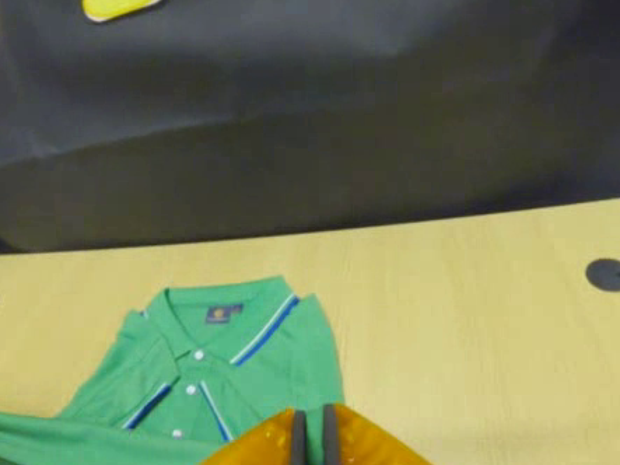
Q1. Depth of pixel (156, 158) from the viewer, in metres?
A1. 0.531 metres.

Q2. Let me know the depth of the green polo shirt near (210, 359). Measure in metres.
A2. 0.392 metres.

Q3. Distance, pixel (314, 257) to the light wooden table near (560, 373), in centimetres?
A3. 30.3 centimetres.

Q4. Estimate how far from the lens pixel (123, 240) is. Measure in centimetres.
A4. 61.4 centimetres.

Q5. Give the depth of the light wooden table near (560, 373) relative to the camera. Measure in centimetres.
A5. 30.9 centimetres.

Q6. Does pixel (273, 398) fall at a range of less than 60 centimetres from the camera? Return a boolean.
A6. True

